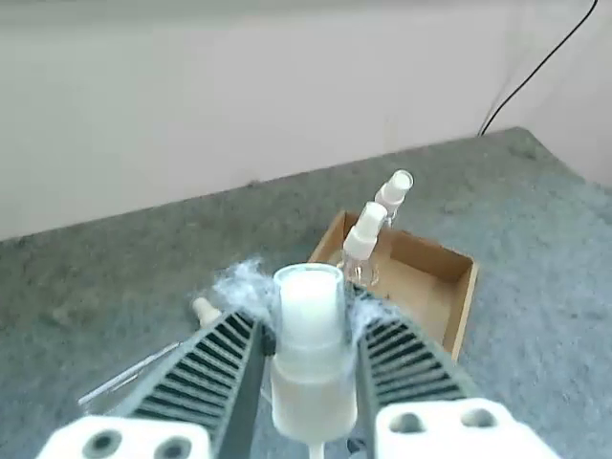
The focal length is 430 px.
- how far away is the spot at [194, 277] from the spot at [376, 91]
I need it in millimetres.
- 313 mm.
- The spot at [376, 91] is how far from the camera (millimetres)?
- 536 mm.
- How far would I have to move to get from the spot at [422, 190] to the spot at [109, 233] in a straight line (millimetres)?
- 385 mm.
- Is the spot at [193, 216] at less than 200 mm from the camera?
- No.
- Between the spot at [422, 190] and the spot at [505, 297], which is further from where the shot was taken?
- The spot at [422, 190].
